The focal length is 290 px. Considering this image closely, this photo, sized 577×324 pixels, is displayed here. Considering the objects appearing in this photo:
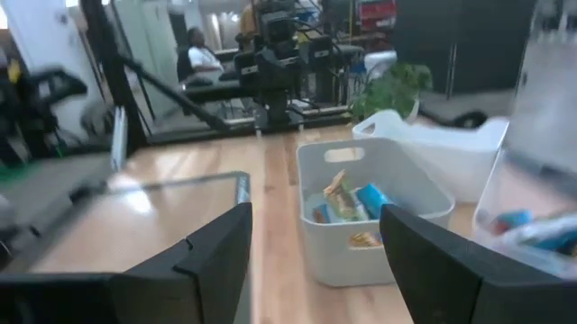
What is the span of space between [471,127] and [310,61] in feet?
1.232

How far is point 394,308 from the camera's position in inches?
10.17

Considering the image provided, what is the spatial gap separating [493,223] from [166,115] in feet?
2.399

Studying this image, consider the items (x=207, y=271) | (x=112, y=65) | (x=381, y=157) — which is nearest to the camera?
(x=207, y=271)

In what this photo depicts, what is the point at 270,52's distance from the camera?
53.4 cm

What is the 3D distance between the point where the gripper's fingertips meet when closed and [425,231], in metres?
0.039

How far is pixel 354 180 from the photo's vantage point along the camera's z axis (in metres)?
0.444

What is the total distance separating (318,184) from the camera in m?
0.446

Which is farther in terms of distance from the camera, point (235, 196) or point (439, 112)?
point (439, 112)

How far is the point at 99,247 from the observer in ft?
1.266

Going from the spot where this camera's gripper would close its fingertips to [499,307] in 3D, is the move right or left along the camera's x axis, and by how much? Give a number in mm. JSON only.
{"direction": "right", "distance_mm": 28}

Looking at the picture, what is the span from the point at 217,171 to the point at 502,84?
15.372ft

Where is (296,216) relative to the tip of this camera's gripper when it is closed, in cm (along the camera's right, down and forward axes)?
(-0.1, 5.6, 30.1)

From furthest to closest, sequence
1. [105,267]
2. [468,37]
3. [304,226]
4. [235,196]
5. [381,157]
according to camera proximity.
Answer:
[468,37] > [235,196] > [381,157] > [105,267] > [304,226]

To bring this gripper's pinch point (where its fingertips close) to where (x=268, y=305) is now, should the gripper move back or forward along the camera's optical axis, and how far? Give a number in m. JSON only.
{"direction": "forward", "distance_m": 0.169}

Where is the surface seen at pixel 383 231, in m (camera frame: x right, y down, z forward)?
(0.033, 0.024, 0.102)

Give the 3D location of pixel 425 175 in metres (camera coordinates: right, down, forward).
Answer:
(0.150, 0.013, 0.323)

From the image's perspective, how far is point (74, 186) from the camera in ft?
1.883

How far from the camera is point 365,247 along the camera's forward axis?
0.858 ft

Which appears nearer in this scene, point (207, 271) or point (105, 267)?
point (207, 271)

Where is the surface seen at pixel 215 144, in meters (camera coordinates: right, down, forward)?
(-0.182, -0.047, 0.726)

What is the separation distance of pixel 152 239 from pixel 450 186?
0.404m

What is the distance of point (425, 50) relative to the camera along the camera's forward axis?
4034 mm

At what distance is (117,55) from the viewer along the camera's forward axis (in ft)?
2.189

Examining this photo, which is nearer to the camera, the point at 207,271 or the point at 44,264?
the point at 207,271

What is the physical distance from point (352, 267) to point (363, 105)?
0.461 metres

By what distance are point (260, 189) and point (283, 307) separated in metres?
0.240
